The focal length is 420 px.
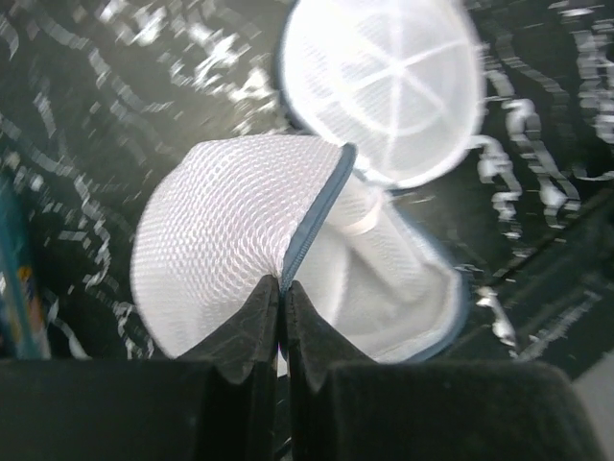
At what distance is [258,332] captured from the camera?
0.091 m

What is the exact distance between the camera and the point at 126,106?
291 millimetres

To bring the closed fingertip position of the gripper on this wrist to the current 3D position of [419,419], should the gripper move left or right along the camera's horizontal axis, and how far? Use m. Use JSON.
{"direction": "right", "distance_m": 0.018}

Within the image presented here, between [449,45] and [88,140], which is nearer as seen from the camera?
[88,140]

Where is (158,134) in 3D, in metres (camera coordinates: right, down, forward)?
(-0.108, -0.069, 0.297)

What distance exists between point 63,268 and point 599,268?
0.439 m

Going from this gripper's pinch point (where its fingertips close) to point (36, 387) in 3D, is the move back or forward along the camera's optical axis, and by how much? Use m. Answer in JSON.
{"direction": "back", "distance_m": 0.118}

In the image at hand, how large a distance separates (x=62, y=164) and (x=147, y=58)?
0.321 ft

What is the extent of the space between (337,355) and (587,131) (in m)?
0.364

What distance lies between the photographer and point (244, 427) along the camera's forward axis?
2.08 inches

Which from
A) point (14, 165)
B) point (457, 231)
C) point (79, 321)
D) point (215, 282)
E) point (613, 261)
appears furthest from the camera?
point (613, 261)

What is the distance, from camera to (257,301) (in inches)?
4.46

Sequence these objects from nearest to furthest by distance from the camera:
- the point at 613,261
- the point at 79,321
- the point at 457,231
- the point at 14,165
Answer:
the point at 14,165
the point at 79,321
the point at 457,231
the point at 613,261

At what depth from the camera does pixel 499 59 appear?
328 mm

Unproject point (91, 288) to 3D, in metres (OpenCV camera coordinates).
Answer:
(-0.163, 0.044, 0.305)

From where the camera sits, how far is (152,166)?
30.0 centimetres

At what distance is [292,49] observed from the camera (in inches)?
11.93

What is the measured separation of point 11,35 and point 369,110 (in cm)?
25.8

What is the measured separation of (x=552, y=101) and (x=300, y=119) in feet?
0.669

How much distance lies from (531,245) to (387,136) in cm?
15.6

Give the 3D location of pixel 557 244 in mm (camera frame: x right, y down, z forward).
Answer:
(212, 12, 358)

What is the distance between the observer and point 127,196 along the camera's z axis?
0.300m

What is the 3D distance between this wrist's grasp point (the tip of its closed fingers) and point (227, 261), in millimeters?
23

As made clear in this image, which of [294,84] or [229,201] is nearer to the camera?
[229,201]

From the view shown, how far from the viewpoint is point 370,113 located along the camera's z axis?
318 mm

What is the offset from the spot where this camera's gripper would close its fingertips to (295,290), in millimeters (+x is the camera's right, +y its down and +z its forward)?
(6, -1, -25)
